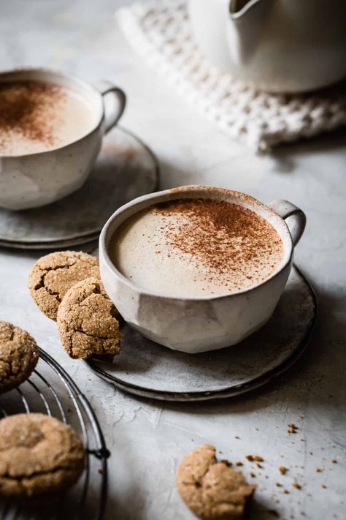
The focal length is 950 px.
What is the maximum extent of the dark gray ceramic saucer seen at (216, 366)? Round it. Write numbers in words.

Thirteen centimetres

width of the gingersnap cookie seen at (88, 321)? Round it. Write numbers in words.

Four centimetres

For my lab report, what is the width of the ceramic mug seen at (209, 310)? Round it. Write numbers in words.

Eleven centimetres

